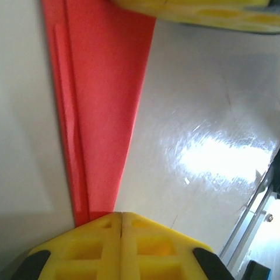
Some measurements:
the paper at pixel (99, 87) lateral offset from jaws ... Left 7 mm
fingertips to the paper at pixel (99, 87) along approach axis ... 5 mm
